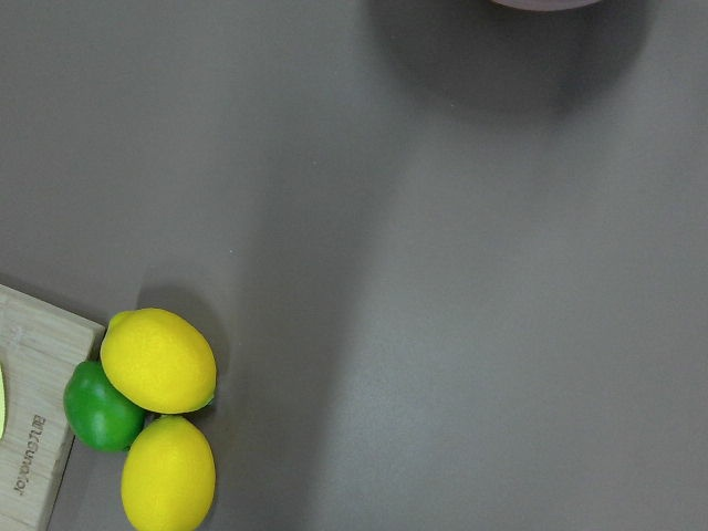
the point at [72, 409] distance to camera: 375 millimetres
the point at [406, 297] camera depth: 385 millimetres
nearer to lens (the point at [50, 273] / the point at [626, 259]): The point at [626, 259]
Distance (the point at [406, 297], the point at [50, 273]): 291 millimetres
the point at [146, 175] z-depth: 405 millimetres
